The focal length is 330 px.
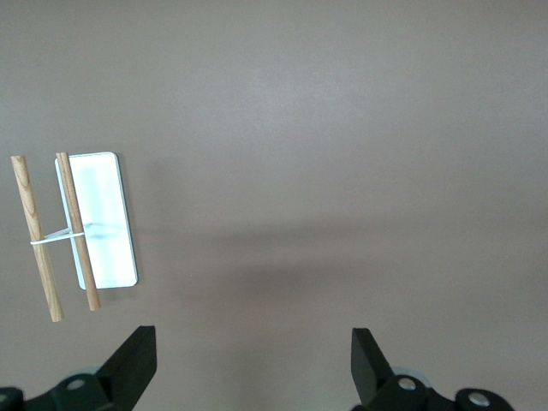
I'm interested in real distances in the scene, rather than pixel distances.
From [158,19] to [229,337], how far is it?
55.7 cm

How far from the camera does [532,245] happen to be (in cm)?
56.5

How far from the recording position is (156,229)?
58.3 centimetres

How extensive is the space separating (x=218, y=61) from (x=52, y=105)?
29.1cm

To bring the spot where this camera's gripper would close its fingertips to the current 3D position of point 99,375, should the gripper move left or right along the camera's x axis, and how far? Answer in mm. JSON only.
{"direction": "left", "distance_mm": 51}

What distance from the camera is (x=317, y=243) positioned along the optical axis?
1.895 ft

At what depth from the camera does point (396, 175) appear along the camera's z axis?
55.2cm

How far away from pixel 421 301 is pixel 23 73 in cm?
78.3

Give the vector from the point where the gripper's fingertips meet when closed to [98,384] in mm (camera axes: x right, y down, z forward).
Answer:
(-46, -7, -61)

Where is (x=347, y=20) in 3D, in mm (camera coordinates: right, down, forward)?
(110, -293, 513)

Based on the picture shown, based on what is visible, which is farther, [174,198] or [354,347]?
[174,198]

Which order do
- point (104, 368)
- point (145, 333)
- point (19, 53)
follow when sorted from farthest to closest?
point (19, 53)
point (145, 333)
point (104, 368)

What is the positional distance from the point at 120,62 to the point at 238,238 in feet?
1.144

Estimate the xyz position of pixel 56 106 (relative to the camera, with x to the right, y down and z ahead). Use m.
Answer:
(-0.370, -0.172, 0.551)

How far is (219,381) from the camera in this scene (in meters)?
0.633

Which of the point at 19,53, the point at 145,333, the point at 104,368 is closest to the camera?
the point at 104,368

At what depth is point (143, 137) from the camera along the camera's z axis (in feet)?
1.822

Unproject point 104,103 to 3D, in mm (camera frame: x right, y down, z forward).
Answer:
(-286, -176, 548)

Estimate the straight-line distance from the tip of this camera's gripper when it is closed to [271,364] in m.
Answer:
0.513

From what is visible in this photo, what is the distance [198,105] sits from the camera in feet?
1.782

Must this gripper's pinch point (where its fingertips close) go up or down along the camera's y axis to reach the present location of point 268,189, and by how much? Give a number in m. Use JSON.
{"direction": "up", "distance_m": 0.095}

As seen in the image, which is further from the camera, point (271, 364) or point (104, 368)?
point (271, 364)

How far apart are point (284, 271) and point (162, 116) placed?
1.103 feet

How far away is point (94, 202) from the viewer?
1.892 feet

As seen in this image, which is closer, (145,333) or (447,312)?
(145,333)

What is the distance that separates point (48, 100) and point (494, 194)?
0.764 m

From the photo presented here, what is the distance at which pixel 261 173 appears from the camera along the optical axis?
0.560 metres
